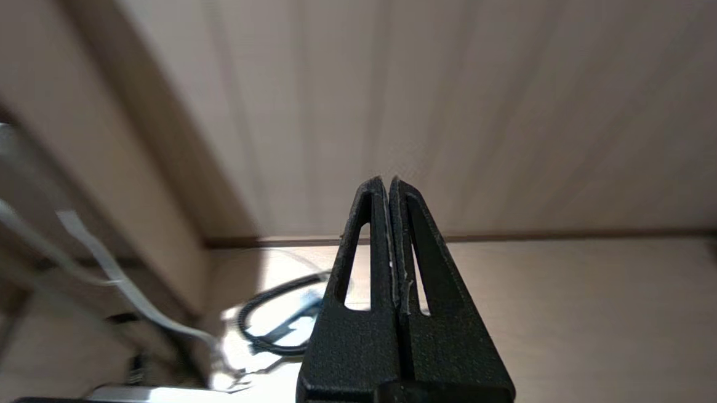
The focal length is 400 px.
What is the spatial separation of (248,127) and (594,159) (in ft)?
2.08

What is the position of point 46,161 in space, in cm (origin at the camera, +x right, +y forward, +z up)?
(-36.8, 45.3, 4.7)

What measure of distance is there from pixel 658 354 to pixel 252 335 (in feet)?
2.80

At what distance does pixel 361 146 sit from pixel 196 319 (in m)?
0.55

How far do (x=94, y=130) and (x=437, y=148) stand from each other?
54.9cm

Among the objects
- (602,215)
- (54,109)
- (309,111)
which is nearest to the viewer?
(54,109)

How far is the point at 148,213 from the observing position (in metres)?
0.69

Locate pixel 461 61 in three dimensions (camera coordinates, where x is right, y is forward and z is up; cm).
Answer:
(14.8, 57.0, 20.1)

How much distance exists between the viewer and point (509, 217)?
92.2 centimetres

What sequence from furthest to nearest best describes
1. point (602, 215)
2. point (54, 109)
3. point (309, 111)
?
point (602, 215) → point (309, 111) → point (54, 109)

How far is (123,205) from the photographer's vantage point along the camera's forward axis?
0.60 metres

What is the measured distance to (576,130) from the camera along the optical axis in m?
0.67

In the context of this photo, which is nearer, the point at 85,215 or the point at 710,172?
the point at 85,215

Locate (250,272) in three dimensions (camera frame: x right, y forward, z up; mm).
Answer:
(-272, 978, -177)

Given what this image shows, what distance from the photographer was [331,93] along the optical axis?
630 millimetres

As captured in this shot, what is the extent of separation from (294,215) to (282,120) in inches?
12.71

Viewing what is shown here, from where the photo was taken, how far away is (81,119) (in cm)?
51.8

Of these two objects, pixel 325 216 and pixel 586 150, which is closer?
pixel 586 150

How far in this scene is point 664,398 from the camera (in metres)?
0.78

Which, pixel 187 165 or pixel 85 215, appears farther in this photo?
pixel 187 165

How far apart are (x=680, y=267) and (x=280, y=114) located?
0.95m

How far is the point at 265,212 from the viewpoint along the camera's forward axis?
936 millimetres

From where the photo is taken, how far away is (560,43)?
534 mm
